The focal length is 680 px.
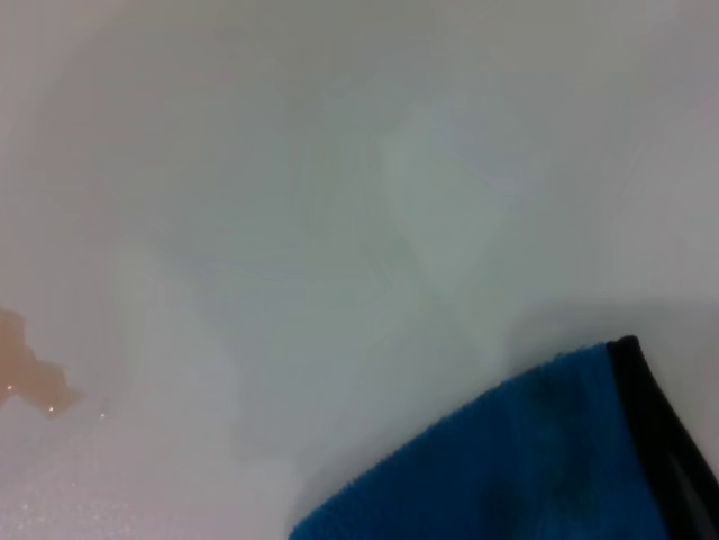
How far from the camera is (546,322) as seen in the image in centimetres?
23.9

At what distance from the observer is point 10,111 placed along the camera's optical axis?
0.784 ft

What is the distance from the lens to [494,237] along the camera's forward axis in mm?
243

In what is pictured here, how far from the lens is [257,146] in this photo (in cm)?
24.2

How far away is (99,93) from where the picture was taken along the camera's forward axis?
0.242 metres

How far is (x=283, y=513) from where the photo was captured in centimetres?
22.2

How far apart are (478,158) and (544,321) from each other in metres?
0.063

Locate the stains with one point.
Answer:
(23, 367)

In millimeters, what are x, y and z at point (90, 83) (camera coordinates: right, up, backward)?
(-98, 67, -244)

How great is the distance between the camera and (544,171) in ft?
0.817

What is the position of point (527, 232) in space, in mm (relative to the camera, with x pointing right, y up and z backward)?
(57, 14, -244)

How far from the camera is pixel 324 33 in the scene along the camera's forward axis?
0.824 ft

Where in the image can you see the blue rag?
[528, 461]

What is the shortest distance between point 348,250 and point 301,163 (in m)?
0.036

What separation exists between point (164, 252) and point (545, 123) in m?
0.145

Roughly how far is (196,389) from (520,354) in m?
0.111
